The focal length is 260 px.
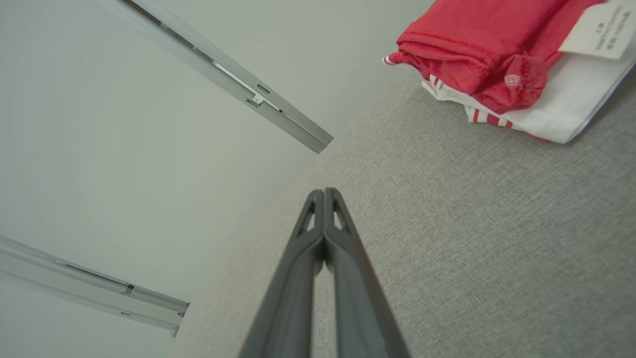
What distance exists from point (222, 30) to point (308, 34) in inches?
8.22

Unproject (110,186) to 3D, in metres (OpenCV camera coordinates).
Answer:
(-0.688, 0.026, 0.841)

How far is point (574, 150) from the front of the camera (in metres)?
0.151

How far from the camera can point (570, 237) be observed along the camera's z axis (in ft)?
0.438

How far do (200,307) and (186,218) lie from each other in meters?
0.463

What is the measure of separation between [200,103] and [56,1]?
38.3 cm

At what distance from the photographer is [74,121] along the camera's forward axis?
712 mm

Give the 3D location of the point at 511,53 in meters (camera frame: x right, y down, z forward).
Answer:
(0.118, -0.077, 0.155)

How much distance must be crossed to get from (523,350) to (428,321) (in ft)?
0.172

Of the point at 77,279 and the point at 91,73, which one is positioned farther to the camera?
the point at 77,279

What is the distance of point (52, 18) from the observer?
56.7 centimetres

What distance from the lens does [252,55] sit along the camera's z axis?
0.646m

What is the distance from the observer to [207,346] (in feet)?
1.348

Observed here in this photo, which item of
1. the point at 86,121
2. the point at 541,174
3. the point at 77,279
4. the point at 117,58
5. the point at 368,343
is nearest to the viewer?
the point at 368,343

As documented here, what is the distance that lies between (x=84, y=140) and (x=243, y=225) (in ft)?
1.832

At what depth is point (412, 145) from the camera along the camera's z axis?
0.865 feet

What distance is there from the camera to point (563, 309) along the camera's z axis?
0.405ft

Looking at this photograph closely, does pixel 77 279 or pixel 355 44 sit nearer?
pixel 355 44

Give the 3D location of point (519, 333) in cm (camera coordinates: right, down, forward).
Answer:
(10.5, 8.0, 13.2)

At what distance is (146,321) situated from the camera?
1.088 m

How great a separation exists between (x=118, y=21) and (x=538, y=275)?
2.815ft

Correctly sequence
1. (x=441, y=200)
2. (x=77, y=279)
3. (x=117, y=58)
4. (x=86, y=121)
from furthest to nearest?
(x=77, y=279) → (x=86, y=121) → (x=117, y=58) → (x=441, y=200)

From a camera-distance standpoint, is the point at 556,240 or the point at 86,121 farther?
the point at 86,121
